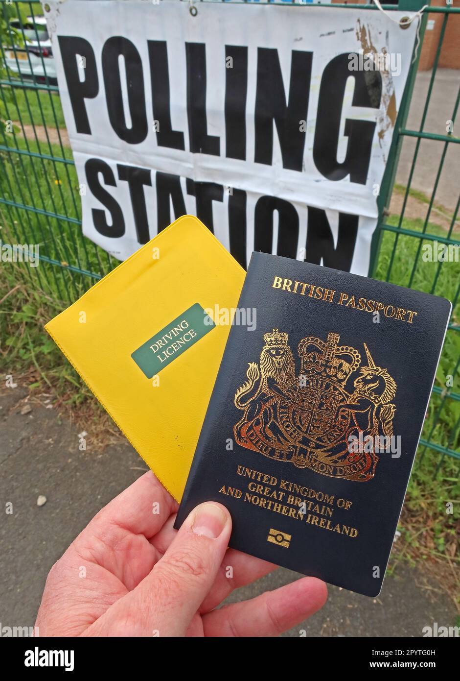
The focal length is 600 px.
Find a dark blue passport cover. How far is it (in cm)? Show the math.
Location: (319, 419)
Edge pixels: (294, 569), (341, 272)
Size in pixels = √((341 − 294)² + (569 − 272)²) = 301 px
Actual size ≈ 12.4 cm
Depth = focal length × actual size / size in pixels = 600 × 12.4 / 301 = 24.7 cm
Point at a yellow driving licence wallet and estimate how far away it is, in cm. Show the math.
Location: (157, 342)
Edge pixels: (143, 458), (177, 219)
Size in pixels = √((177 − 143)² + (458 − 219)²) = 241 px
Actual size ≈ 11.1 cm
Depth = focal length × actual size / size in pixels = 600 × 11.1 / 241 = 27.6 cm
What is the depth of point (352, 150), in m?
0.32
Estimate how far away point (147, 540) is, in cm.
29.0
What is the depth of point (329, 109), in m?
0.32
